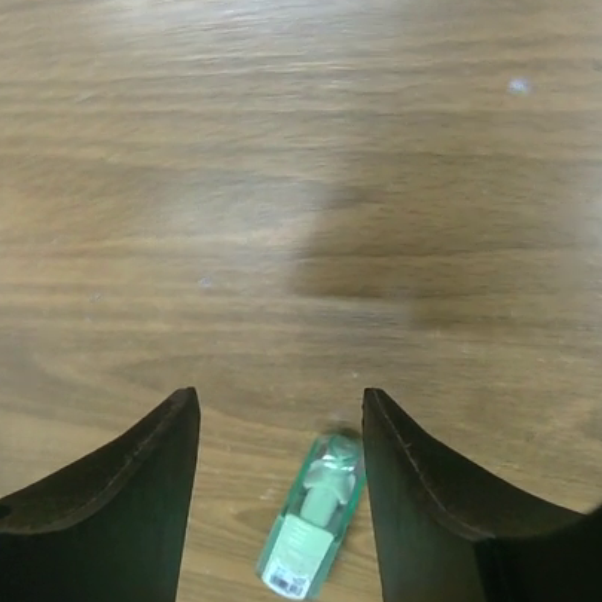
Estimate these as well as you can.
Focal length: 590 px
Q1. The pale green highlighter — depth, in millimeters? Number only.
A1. 209

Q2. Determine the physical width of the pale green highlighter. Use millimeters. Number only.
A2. 23

